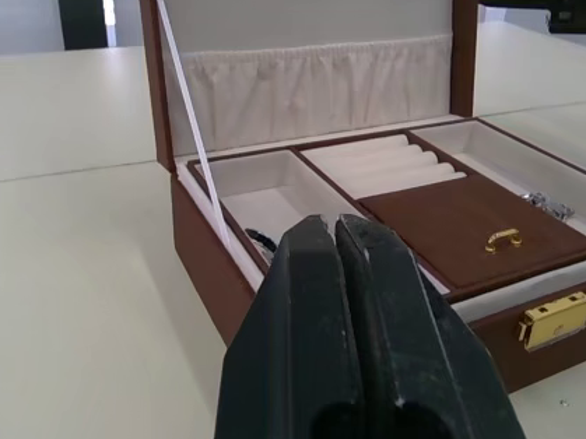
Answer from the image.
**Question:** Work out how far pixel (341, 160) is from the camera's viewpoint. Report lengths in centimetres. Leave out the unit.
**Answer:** 32.1

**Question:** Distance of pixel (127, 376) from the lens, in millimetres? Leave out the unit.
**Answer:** 247

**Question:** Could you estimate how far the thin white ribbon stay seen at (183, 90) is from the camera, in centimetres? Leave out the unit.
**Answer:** 28.9

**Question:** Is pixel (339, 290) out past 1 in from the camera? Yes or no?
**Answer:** yes

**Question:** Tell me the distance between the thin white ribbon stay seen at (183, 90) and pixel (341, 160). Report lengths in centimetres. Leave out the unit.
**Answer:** 9.8

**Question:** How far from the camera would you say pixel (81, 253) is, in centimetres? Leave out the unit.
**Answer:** 32.9

